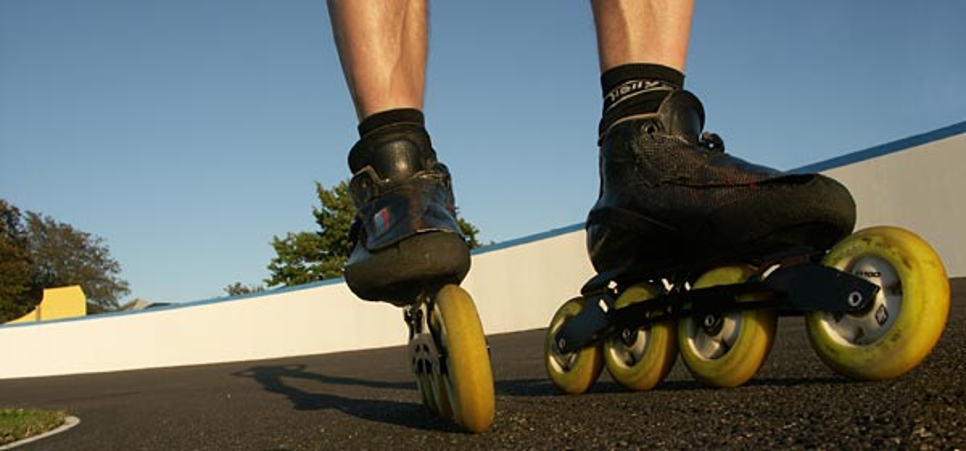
**Say which is nearer to the lens: the black inline skate boot near column 699, row 200 or the yellow skate wheel near column 891, row 308. Reply in plain English.**
Checking the black inline skate boot near column 699, row 200 against the yellow skate wheel near column 891, row 308, the one with less depth is the yellow skate wheel.

**what depth is the inline skate near column 734, row 268 at
Reply in plain English.**
The camera sees the inline skate near column 734, row 268 at a depth of 84.5 cm.

**What distance separates the point at column 672, row 239 from the camera? Reply in plain English.**
Relative to the camera, the point at column 672, row 239 sits at a depth of 89.2 cm.

**I need the actual distance from the black inline skate boot near column 699, row 200 to the metal skate frame near column 715, row 302, not the on-screen one. Reply in plain English.**
The direct distance between the black inline skate boot near column 699, row 200 and the metal skate frame near column 715, row 302 works out to 8.6 cm.

**Estimate the distance between the camera and the metal skate frame near column 715, row 302. Reply in plain English.**
Measured from the camera, the metal skate frame near column 715, row 302 is 83.3 cm away.

**How far away from the viewer does the point at column 652, row 140 sit? Reply in plain English.**
From the viewpoint of this photo, the point at column 652, row 140 is 89.0 cm away.

**How much distance separates the camera from the point at column 667, row 157? Reply in plain English.**
As far as I can tell, the point at column 667, row 157 is 88.2 cm from the camera.

